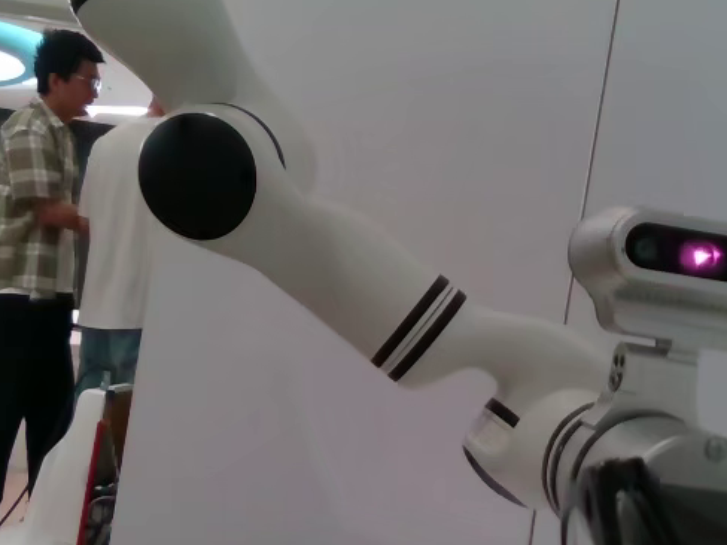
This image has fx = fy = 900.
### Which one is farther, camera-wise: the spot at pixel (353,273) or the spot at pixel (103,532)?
the spot at pixel (103,532)

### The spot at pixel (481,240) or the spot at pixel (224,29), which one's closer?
the spot at pixel (224,29)

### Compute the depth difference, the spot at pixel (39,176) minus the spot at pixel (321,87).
63.3 in

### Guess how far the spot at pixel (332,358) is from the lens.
30.5 in

